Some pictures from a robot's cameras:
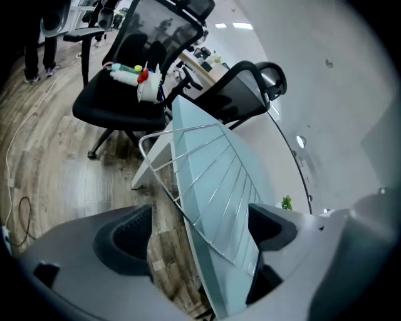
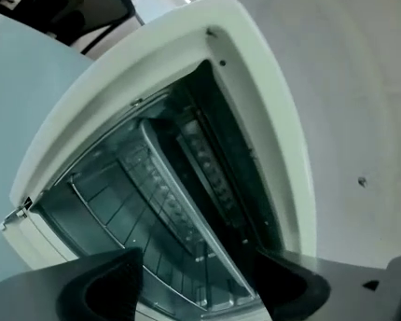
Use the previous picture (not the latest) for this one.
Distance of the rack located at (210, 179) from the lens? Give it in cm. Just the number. 14.7
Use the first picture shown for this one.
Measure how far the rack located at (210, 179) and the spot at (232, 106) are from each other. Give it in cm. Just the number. 69.6
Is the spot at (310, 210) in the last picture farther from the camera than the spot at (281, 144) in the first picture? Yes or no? no
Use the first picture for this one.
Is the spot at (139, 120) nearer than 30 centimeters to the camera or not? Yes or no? no
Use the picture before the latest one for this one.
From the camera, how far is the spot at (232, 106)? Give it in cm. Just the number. 64.9
